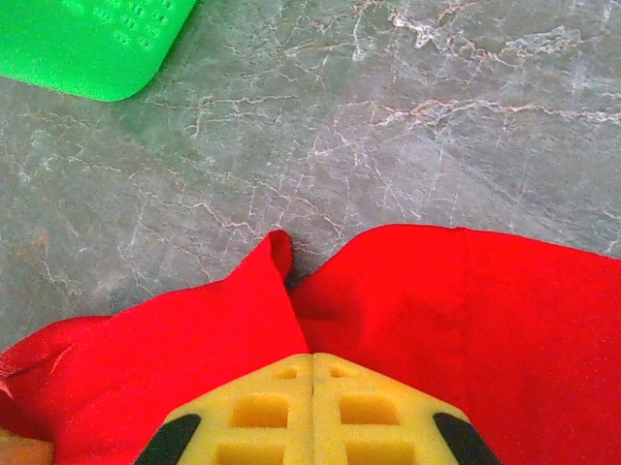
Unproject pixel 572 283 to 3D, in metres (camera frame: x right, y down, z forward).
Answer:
(0.070, 0.015, 0.102)

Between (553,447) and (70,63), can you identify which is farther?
(70,63)

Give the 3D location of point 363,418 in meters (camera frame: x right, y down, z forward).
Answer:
(0.009, 0.036, 0.072)

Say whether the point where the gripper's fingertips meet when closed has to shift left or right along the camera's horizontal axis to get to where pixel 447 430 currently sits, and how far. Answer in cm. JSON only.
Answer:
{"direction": "right", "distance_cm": 2.0}

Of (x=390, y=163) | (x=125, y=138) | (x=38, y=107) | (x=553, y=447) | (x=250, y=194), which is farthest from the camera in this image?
(x=38, y=107)

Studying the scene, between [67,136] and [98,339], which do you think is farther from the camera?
[67,136]

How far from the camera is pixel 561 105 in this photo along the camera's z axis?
114 millimetres

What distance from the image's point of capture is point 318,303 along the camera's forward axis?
5.17 inches

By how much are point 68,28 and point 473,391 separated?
202 mm

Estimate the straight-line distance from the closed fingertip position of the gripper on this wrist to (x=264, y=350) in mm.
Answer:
41

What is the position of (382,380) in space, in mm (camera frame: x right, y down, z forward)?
(14, 30, 76)

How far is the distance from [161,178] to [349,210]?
0.350 ft

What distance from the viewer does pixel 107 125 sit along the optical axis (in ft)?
0.73

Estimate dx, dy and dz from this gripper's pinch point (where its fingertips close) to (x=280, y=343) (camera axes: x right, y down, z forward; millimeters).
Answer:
(-11, 3, 32)

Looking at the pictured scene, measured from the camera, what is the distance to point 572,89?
0.11 m

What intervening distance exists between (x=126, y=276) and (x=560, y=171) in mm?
192

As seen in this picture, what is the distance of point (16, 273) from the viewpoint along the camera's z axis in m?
0.24

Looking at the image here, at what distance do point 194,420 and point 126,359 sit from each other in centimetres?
12.1

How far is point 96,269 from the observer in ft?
0.67

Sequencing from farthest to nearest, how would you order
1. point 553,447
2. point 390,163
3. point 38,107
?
point 38,107
point 390,163
point 553,447

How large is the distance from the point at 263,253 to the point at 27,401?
0.530ft

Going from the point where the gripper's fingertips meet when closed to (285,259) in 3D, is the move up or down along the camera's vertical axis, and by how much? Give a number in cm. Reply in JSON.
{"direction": "up", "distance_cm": 2.4}

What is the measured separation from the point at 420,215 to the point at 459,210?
0.041 feet

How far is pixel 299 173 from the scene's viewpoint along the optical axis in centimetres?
15.4

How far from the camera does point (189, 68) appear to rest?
19.7 centimetres

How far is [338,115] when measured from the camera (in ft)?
0.49

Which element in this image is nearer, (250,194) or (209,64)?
(250,194)
